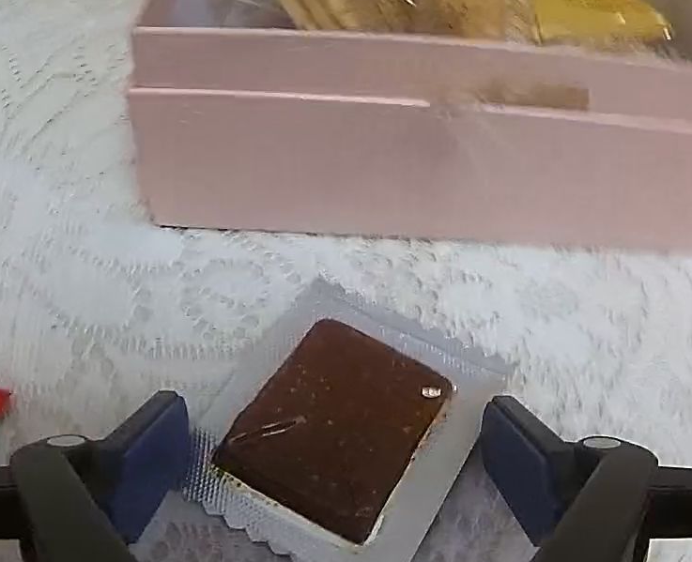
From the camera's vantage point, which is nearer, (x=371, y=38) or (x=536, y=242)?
(x=371, y=38)

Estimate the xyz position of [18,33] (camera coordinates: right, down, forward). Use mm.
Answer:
(-149, -111, 281)

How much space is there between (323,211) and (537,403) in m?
0.080

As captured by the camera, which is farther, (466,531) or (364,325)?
(364,325)

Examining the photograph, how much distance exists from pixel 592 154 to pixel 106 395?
0.141 meters

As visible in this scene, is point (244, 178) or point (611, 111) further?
point (244, 178)

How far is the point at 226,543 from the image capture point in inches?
5.84

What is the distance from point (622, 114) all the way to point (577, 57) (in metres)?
0.021

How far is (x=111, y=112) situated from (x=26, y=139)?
0.110 feet

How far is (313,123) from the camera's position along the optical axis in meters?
0.178

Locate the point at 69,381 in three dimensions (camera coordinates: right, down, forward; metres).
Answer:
(-0.072, 0.027, 0.174)

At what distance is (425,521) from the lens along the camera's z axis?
153 mm

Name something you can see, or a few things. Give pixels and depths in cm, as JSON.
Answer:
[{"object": "brown cake pack", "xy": [334, 445], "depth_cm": 16.0}]

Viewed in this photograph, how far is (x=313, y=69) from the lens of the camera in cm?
16.7

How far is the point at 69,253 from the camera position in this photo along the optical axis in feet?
0.662

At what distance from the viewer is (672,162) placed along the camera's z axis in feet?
0.579

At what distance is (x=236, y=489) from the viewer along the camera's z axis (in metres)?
0.157

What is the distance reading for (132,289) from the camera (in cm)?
19.4
